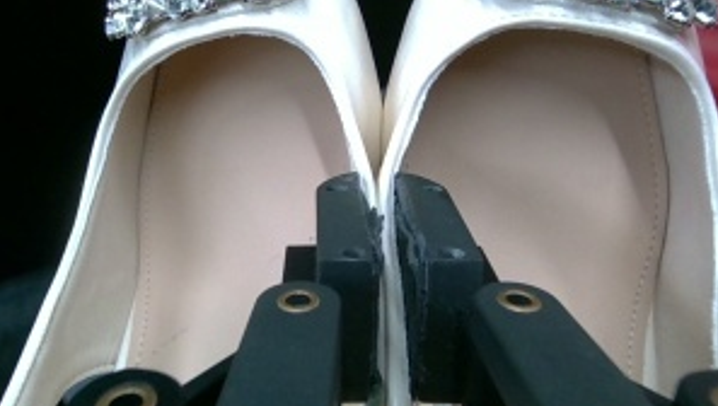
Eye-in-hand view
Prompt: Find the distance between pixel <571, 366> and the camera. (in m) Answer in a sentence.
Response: Pixel <571, 366> sits 0.061 m from the camera.

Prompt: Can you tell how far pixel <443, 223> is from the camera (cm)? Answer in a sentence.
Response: From where the picture was taken, pixel <443, 223> is about 8.7 cm away.

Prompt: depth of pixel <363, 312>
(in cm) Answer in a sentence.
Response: From where the picture was taken, pixel <363, 312> is about 8.1 cm away.

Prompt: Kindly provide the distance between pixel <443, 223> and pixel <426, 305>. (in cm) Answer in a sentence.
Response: Measured point to point, pixel <443, 223> and pixel <426, 305> are 1.5 cm apart.

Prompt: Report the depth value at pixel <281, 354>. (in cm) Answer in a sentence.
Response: The camera is separated from pixel <281, 354> by 6.2 cm.

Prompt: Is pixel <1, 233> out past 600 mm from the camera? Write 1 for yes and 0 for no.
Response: 0

